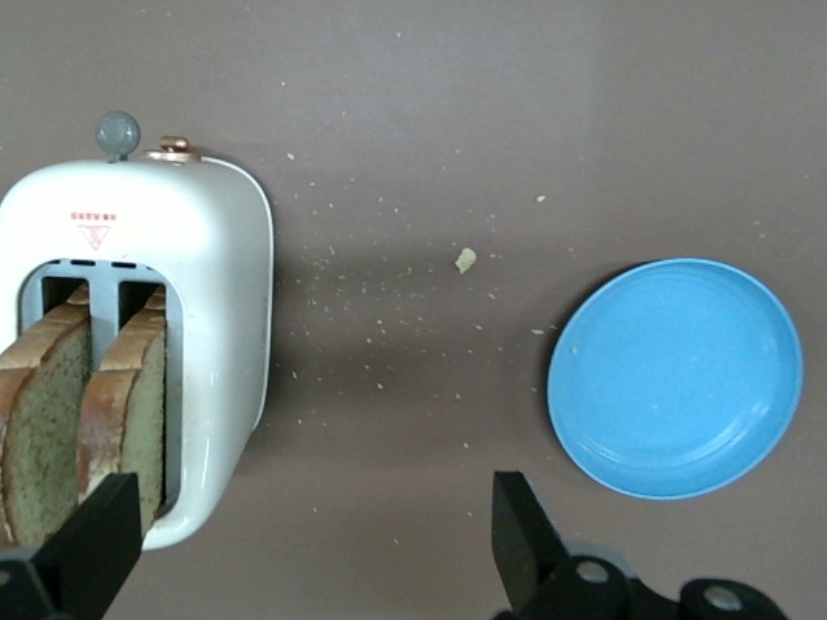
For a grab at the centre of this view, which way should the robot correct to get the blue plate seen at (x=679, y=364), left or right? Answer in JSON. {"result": "right"}
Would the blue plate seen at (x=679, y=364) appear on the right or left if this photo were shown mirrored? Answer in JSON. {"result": "left"}
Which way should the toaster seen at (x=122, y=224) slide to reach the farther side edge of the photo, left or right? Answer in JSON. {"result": "right"}
